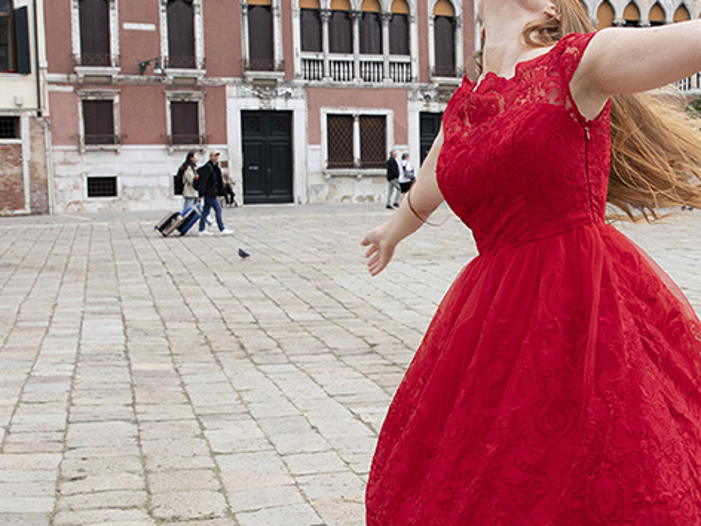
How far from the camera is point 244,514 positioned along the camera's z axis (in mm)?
4371

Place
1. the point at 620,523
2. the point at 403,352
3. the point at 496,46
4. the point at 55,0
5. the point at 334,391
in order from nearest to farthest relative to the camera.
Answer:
1. the point at 620,523
2. the point at 496,46
3. the point at 334,391
4. the point at 403,352
5. the point at 55,0

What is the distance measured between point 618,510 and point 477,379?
0.35m

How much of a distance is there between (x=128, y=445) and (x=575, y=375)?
3819 millimetres

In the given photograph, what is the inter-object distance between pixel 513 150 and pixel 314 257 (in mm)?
13650

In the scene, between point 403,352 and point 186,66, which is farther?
point 186,66

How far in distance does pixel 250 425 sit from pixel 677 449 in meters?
4.03

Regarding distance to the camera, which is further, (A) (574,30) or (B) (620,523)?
(A) (574,30)

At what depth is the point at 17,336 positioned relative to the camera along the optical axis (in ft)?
30.4

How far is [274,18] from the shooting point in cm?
3654

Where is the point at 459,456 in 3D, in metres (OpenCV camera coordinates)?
(0.19, 0.34, 2.12)

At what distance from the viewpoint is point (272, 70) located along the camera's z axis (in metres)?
36.3

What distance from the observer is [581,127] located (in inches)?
86.7

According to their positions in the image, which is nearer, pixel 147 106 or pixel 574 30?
pixel 574 30

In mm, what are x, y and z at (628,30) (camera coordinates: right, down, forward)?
(484, -405, 2071)

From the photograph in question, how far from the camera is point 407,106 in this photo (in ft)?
124

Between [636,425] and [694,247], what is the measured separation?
47.9 feet

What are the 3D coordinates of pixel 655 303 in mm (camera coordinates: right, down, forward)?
(571, 75, 2208)

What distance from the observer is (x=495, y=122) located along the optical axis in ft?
7.37

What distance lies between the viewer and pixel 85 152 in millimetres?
34445

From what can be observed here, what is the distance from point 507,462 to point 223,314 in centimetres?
838

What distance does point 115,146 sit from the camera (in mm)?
34788

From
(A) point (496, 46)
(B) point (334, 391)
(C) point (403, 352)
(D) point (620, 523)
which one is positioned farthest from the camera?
(C) point (403, 352)
